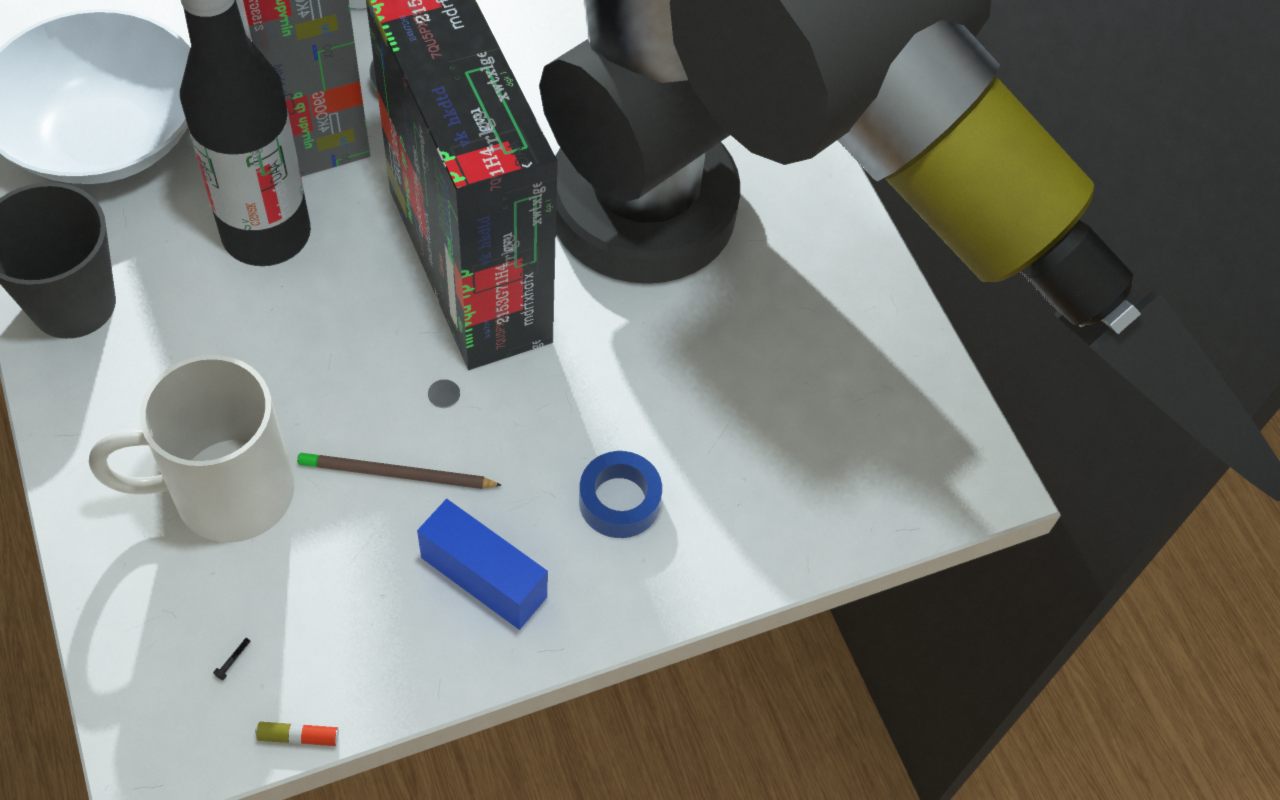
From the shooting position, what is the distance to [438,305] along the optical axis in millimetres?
1005

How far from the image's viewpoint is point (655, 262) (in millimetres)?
999

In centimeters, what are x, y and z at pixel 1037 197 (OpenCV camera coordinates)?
(17.5, -8.9, 67.1)

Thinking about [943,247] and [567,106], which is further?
[943,247]

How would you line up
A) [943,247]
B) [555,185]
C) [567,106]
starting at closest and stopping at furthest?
[555,185]
[567,106]
[943,247]

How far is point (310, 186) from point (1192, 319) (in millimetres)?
584

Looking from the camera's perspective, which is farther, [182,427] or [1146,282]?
[1146,282]

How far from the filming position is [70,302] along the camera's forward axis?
93.4 cm

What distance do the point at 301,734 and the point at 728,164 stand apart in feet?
1.529

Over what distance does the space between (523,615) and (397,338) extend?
0.711 ft

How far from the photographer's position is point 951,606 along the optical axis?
4.632 feet

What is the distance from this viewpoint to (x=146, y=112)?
3.500 feet

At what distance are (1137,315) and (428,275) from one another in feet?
1.629

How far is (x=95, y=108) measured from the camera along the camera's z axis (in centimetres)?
106.6

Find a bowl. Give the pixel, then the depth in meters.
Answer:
[91,95], 1.071 meters

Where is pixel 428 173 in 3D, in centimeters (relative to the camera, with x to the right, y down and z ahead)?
(-12.3, -13.1, 88.4)

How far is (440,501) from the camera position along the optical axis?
3.059 ft

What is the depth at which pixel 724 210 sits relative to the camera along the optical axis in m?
1.016
